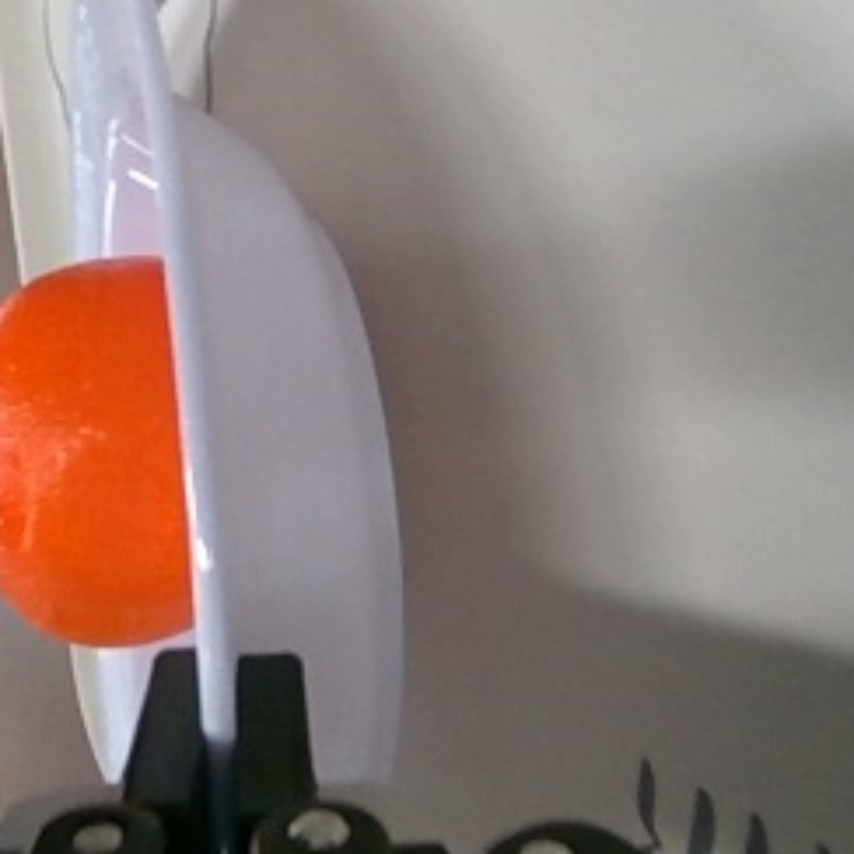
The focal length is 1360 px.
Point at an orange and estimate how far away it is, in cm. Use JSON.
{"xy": [75, 400], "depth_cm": 20.6}
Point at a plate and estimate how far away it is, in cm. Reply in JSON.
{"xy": [292, 495], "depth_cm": 16.8}
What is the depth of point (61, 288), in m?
0.223
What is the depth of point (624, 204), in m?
0.189
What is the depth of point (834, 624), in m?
0.166
